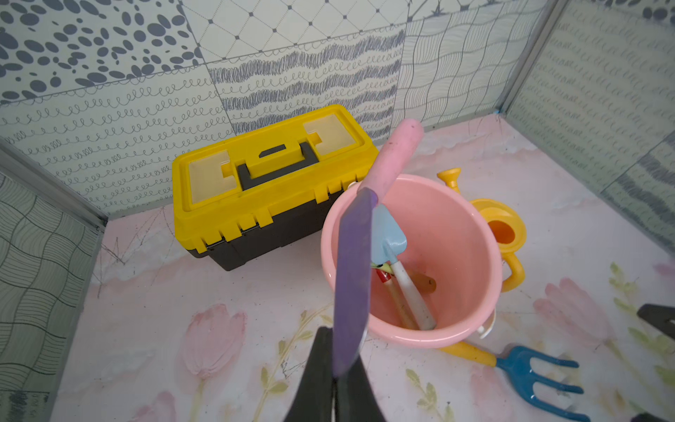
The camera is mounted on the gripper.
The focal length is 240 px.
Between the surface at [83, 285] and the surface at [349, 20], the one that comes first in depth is the surface at [349, 20].
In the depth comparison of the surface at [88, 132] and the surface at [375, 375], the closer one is the surface at [375, 375].
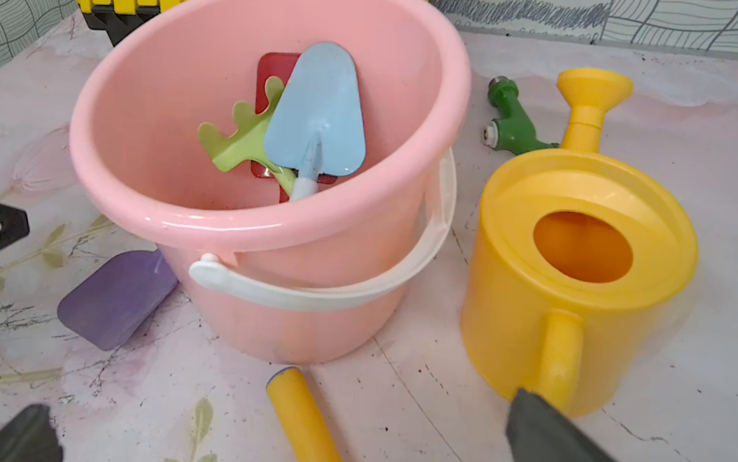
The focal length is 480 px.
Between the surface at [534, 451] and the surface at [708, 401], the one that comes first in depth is the surface at [534, 451].
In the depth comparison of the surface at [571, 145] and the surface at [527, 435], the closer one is the surface at [527, 435].
